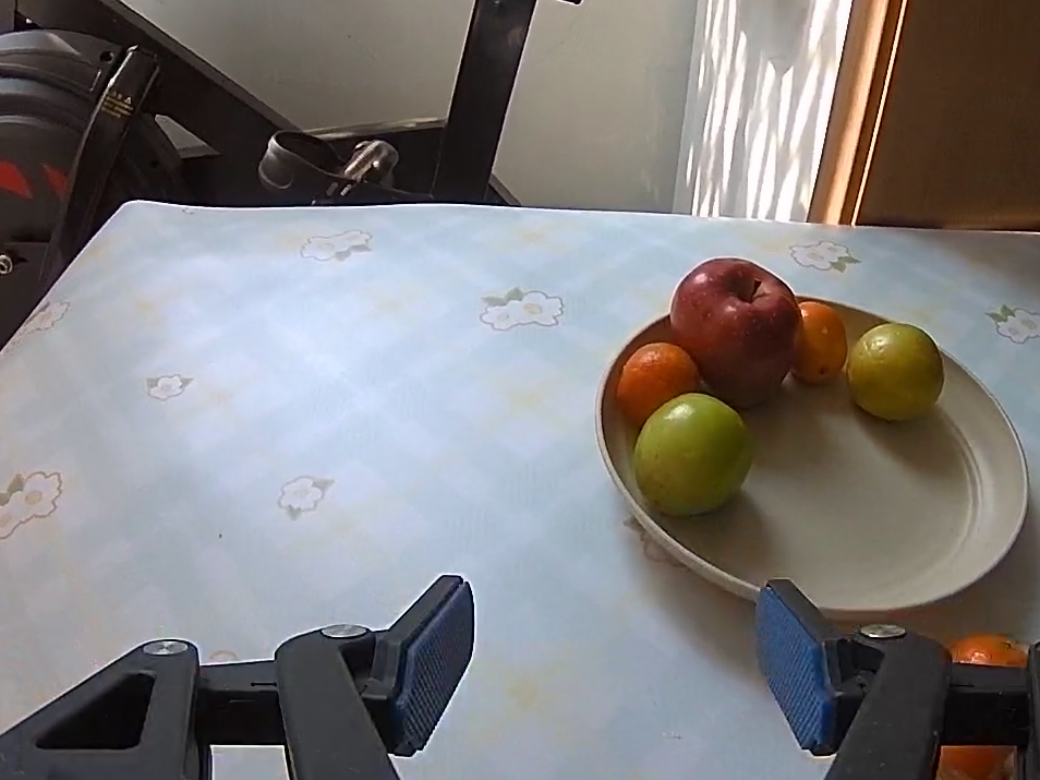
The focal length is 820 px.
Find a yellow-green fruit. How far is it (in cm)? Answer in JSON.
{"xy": [895, 370], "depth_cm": 36.0}
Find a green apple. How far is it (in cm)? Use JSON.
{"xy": [694, 444], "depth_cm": 30.9}
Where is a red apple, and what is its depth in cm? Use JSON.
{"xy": [737, 316], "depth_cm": 34.7}
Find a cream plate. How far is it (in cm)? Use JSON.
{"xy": [883, 518], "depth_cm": 33.7}
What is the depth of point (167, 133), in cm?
82.6
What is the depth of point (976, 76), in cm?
50.8
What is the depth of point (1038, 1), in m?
0.47
